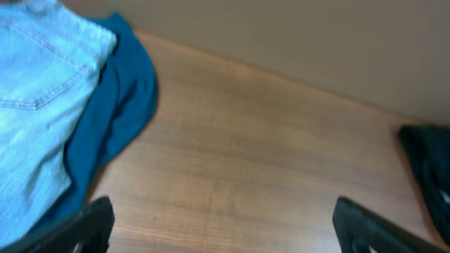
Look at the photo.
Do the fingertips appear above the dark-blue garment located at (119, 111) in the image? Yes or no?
No
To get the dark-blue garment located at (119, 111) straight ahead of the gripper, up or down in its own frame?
Down
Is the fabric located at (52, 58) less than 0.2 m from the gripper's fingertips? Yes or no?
No
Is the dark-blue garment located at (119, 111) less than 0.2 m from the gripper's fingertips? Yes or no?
No
